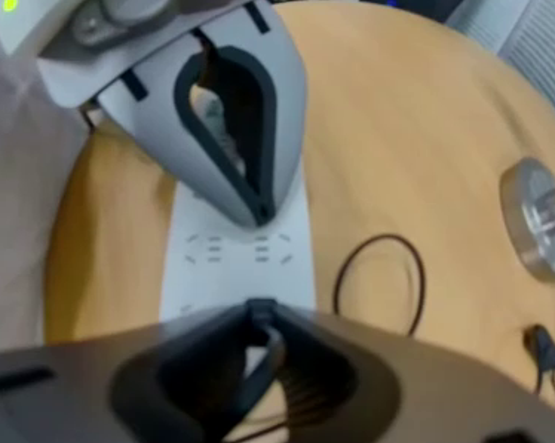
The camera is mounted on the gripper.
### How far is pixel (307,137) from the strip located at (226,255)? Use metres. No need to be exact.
Approximately 0.14 m.

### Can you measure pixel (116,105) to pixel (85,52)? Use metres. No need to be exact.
Approximately 0.03 m.

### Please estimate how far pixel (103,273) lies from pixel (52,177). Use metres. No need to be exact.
Approximately 0.11 m.

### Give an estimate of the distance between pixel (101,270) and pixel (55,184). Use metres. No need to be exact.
Approximately 0.11 m.

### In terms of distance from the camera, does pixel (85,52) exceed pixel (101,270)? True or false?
False.

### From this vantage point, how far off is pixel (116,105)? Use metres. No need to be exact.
Approximately 0.08 m.

